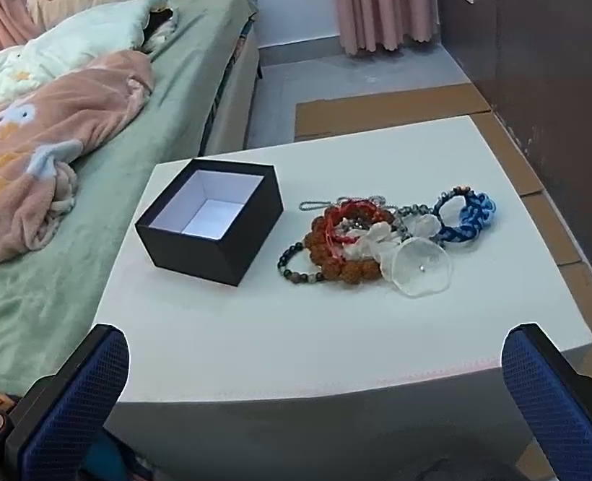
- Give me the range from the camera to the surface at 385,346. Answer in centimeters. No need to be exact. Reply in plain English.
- The image puts the surface at 385,346 at a depth of 34 centimetres.
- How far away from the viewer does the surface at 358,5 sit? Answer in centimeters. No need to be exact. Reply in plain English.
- The range from the camera to the surface at 358,5 is 162 centimetres.
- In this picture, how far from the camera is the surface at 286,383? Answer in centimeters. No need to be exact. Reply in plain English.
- The scene depth at the surface at 286,383 is 33 centimetres.
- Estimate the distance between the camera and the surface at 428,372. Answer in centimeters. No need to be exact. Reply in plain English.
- The distance between the lens and the surface at 428,372 is 31 centimetres.
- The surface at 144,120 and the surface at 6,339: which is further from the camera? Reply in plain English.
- Of the surface at 144,120 and the surface at 6,339, the one sitting further away is the surface at 144,120.
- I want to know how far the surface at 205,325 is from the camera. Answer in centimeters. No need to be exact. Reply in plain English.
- Measured from the camera, the surface at 205,325 is 39 centimetres away.
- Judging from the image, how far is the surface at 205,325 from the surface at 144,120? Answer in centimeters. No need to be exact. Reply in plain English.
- The real-world distance between the surface at 205,325 and the surface at 144,120 is approximately 49 centimetres.
